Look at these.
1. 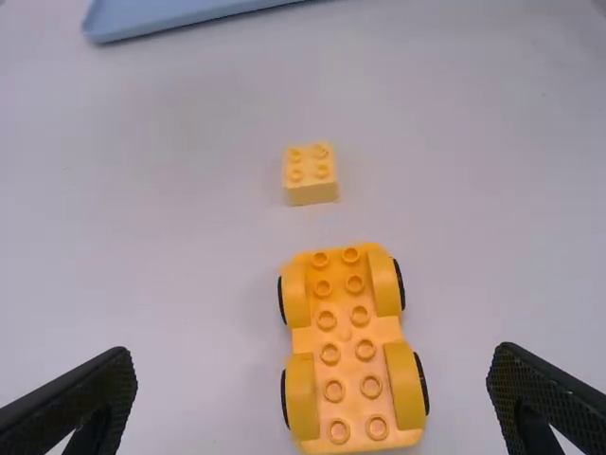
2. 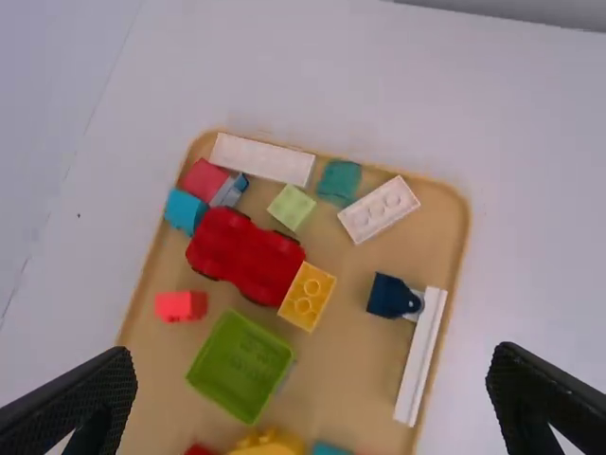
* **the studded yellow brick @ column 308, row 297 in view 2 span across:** 3.3 centimetres
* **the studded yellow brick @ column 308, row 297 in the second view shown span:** 4.8 centimetres
